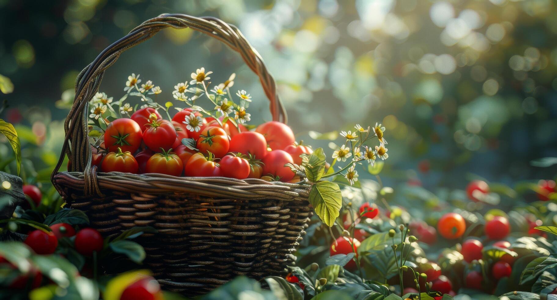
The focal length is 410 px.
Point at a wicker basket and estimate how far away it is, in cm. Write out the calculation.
Pixel: (185, 206)
Edges: (81, 74), (263, 275)
Size in the image = √((263 - 81)² + (275 - 74)²) = 271 px
Real size ≈ 34.2 cm
Distance from the camera = focal length · real size / size in the image = 410 · 34.2 / 271 = 51.7 cm
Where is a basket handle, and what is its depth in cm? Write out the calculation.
Pixel: (131, 40)
Edges: (64, 122), (244, 38)
Size in the image = √((244 - 64)² + (122 - 38)²) = 199 px
Real size ≈ 27.3 cm
Distance from the camera = focal length · real size / size in the image = 410 · 27.3 / 199 = 56.2 cm
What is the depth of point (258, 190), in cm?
49.3
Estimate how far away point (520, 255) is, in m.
0.671
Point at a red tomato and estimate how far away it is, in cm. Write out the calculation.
Pixel: (276, 134)
Edges: (258, 126), (293, 143)
Size in the image = √((293 - 258)² + (143 - 126)²) = 39 px
Real size ≈ 6.3 cm
Distance from the camera = focal length · real size / size in the image = 410 · 6.3 / 39 = 66.2 cm
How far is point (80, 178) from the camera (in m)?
0.496
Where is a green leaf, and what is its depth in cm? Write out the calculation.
Pixel: (326, 200)
Edges: (322, 181), (331, 226)
Size in the image = √((331 - 322)² + (226 - 181)²) = 46 px
Real size ≈ 6.0 cm
Distance from the camera = focal length · real size / size in the image = 410 · 6.0 / 46 = 53.5 cm
